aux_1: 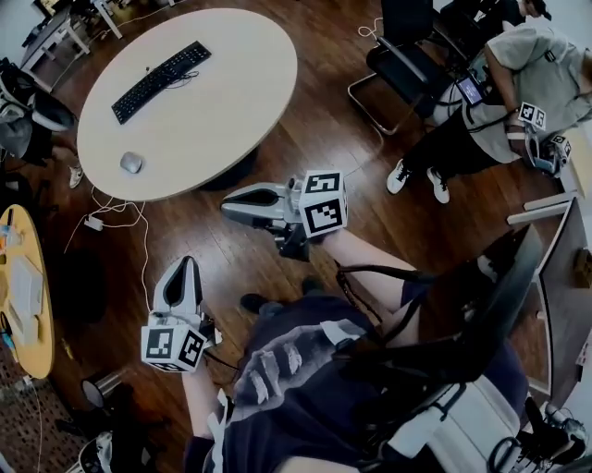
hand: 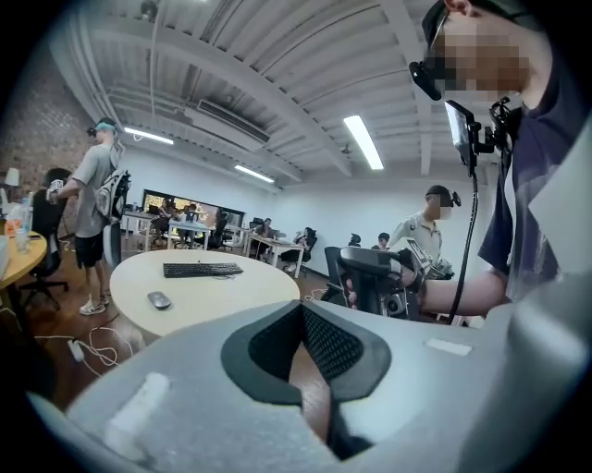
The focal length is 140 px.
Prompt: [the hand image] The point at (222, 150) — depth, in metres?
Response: 3.54

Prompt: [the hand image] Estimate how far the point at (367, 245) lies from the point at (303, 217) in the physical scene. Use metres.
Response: 2.03

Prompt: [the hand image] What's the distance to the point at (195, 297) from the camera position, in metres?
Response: 0.44

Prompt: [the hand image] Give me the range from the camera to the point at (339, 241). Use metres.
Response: 3.35

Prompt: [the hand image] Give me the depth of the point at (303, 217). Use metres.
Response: 4.21

